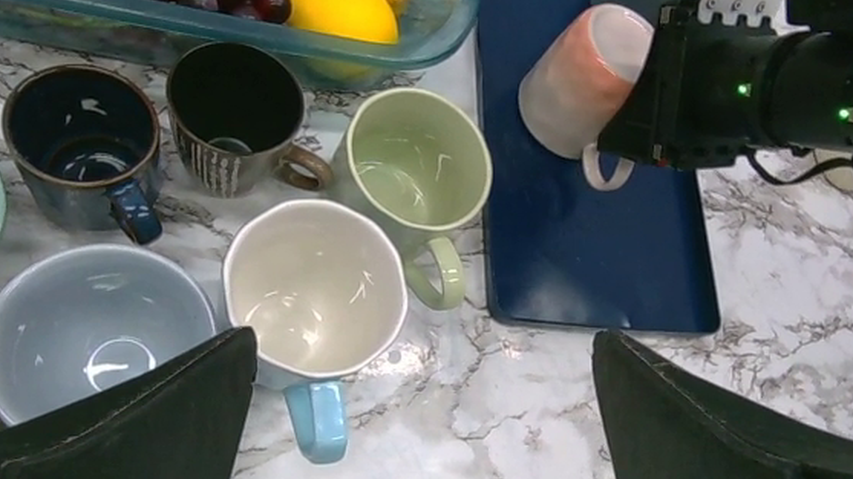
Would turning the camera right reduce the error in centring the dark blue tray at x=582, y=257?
yes
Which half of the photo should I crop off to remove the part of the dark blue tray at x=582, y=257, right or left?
right
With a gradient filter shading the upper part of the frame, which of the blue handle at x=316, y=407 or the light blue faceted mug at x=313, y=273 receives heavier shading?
the light blue faceted mug
